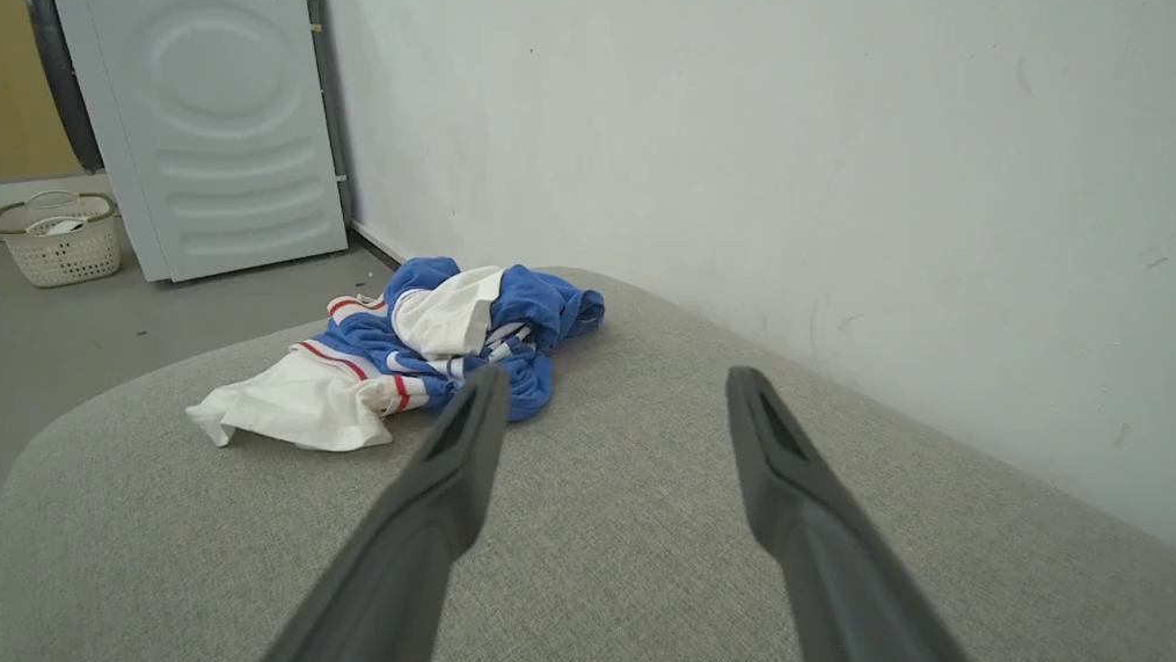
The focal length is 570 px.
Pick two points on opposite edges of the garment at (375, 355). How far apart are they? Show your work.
Real size ≈ 25.1 cm
Edges: (252, 377), (602, 315)
Size in pixels = √((602 - 252)² + (377 - 315)²) = 355 px
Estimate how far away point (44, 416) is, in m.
0.93
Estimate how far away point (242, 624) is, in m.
0.24
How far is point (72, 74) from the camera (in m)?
1.12
